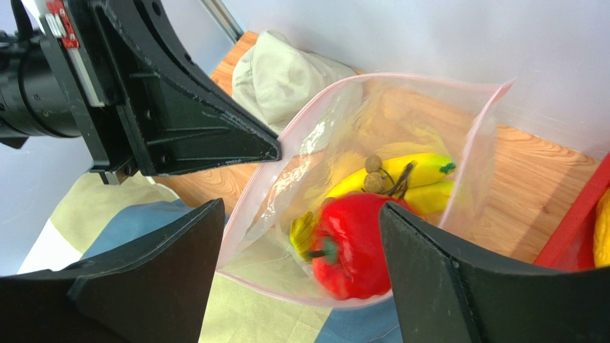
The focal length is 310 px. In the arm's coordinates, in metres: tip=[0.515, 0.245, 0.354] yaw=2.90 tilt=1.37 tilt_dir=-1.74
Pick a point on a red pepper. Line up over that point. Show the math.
Red pepper: at (350, 243)
Spot straight below the gripper: (347, 249)
Error right in the picture ≈ 0.003 m
Error up in the picture ≈ 0.005 m
Picture right, in the arm's axes = (cos(yaw), sin(yaw)) = (cos(2.90), sin(2.90)) = (-0.971, 0.239)
Picture up, in the arm's axes = (-sin(yaw), cos(yaw)) = (-0.239, -0.971)
Move = error right × picture right + error up × picture up = 0.003 × (-0.971, 0.239) + 0.005 × (-0.239, -0.971) = (-0.004, -0.004) m
Goal = tip + move = (0.515, 0.245) + (-0.004, -0.004) = (0.511, 0.241) m
Distance to move = √((-0.004)² + (-0.004)²) = 0.006 m
Lined up to begin with (within 0.02 m)? 0.006 < 0.02, so yes
